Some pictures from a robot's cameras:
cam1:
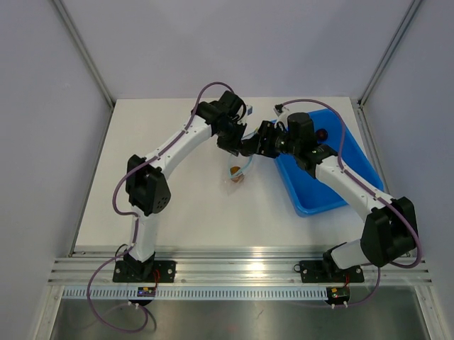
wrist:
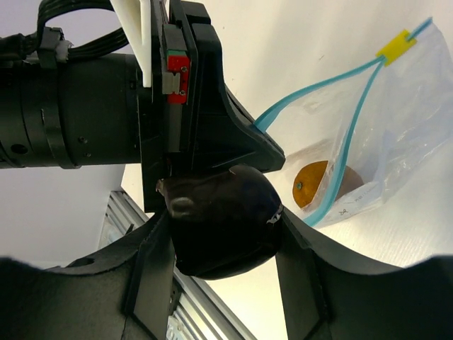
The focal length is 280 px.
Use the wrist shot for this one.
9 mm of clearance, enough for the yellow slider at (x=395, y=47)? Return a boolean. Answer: False
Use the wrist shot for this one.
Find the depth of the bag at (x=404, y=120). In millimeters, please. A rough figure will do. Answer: 283 mm
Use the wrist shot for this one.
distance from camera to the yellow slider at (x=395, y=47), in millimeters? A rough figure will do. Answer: 293 mm
